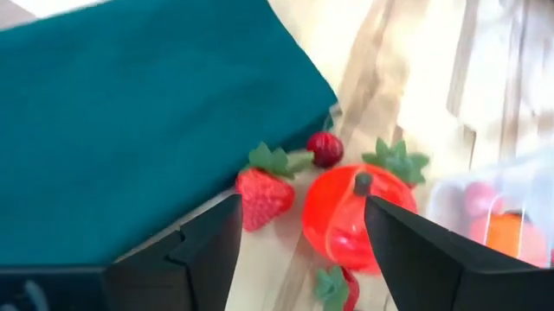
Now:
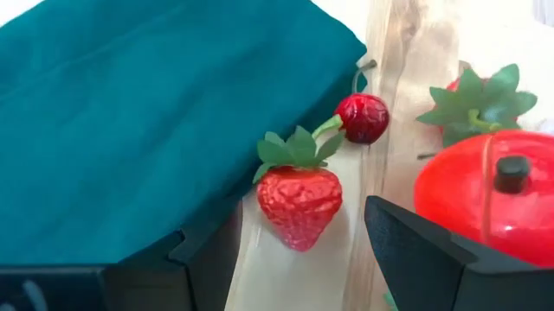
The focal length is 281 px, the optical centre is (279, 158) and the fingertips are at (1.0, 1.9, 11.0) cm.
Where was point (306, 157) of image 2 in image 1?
[279, 169]
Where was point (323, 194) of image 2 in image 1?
[280, 194]
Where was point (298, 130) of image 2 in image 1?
[281, 150]
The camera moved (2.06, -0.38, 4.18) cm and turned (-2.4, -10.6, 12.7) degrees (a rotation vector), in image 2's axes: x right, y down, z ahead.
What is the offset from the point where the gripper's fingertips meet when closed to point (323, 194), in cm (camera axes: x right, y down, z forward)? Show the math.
In image 1: (280, 194)
Lens distortion: small
Corrected for the turn = (280, 194) rotated by (2.4, 10.6, -12.7) degrees = (339, 176)
Shift in y = 176 - 194 = -18 px
Pixels from centre = 176 - 158 = 18 px
Depth = (focal length * move down - pixels from centre * move ahead) / shift = (281 * (-0.38) - 18 * 4.18) / (-18) = (-106.78 - 75.24) / (-18) = -182.02 / (-18) = 10.1 cm
Right of the camera = (x - centre x) * depth / focal length = (323 - 279) * 10.1 / 281 = 1.6 cm
Down from the camera = (y - centre y) * depth / focal length = (194 - 158) * 10.1 / 281 = 1.3 cm
Offset = (right, down, depth) - fingertips = (1.6, 1.3, 10.1) - (1.0, 1.9, 11.0) = (0.6, -0.6, -0.9) cm
Would the fingertips close on that exact spot? yes
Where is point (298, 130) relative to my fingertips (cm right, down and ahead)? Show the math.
In image 1: (281, 150)
Lens distortion: small
Corrected for the turn = (281, 150) rotated by (2.4, 10.6, -12.7) degrees = (330, 132)
Shift in x = 330 - 298 = 32 px
Pixels from centre = 330 - 279 = 51 px
Depth = (focal length * move right - pixels from centre * move ahead) / shift = (281 * 2.06 - 51 * 4.18) / 32 = (578.86 - 213.18) / 32 = 365.68 / 32 = 11.4 cm
Right of the camera = (x - centre x) * depth / focal length = (298 - 279) * 11.4 / 281 = 0.8 cm
Down from the camera = (y - centre y) * depth / focal length = (130 - 158) * 11.4 / 281 = -1.1 cm
Offset = (right, down, depth) - fingertips = (0.8, -1.1, 11.4) - (1.0, 1.9, 11.0) = (-0.2, -3.0, 0.4) cm
Would the fingertips close on that exact spot? no
